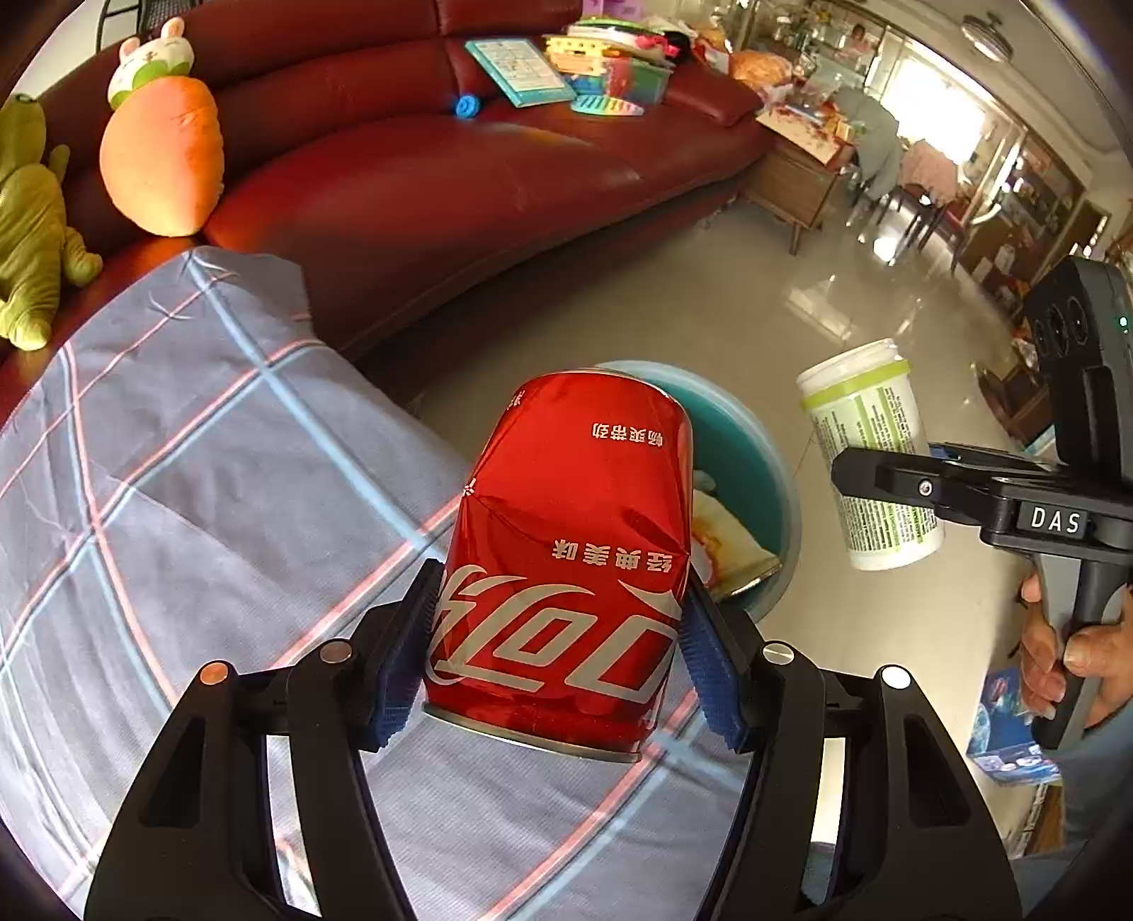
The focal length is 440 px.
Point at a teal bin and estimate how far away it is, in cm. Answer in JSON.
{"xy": [733, 449], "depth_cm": 37.4}
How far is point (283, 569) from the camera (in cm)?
17.7
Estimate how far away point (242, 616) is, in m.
0.16
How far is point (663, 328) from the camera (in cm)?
104.2
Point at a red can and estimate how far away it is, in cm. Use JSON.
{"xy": [552, 644], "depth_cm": 8.1}
